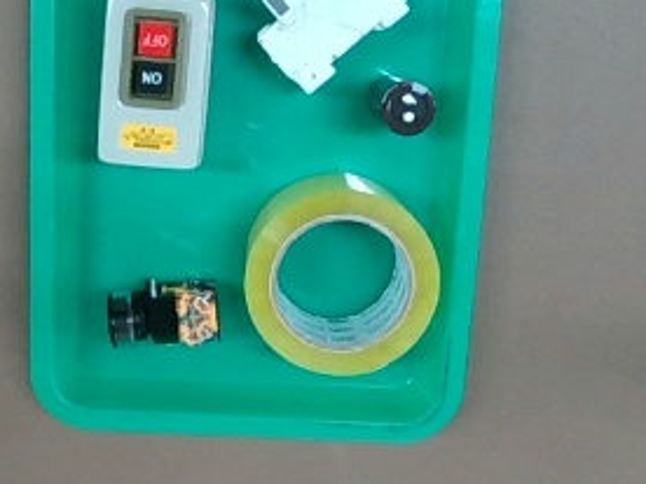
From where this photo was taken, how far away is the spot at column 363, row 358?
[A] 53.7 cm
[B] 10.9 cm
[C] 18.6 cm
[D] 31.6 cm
[A]
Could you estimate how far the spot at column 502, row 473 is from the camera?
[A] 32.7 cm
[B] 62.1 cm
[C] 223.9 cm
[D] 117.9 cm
[B]
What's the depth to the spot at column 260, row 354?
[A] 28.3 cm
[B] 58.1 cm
[B]
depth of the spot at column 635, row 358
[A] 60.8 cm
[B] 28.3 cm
[A]
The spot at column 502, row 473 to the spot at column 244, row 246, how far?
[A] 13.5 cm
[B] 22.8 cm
[B]
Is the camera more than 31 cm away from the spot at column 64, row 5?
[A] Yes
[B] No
[A]
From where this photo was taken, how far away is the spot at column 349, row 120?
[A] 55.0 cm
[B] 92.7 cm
[A]
